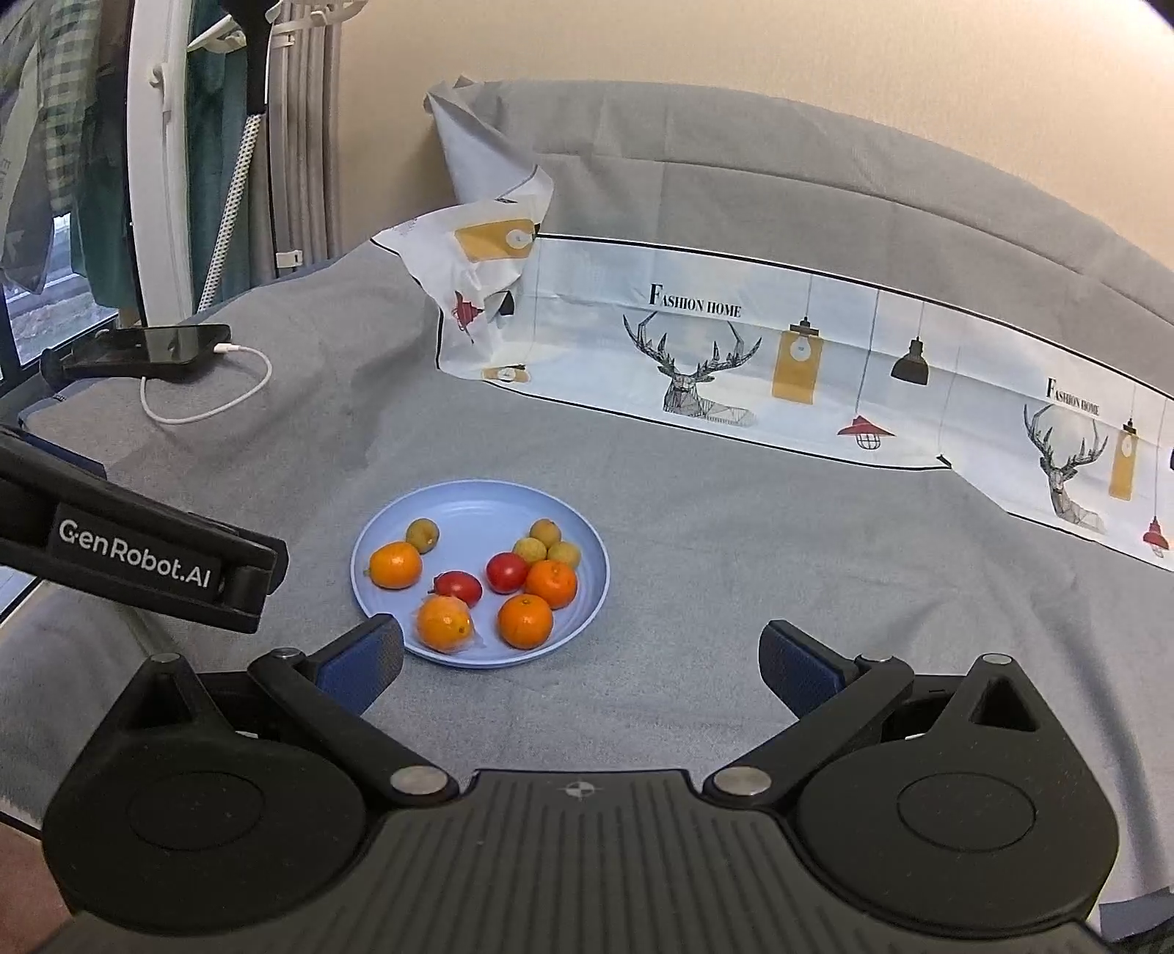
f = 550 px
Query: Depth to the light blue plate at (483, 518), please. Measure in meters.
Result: 0.46 m
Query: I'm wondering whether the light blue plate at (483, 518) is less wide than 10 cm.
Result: no
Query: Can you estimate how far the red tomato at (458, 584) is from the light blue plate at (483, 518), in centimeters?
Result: 10 cm
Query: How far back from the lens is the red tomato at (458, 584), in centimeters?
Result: 37 cm
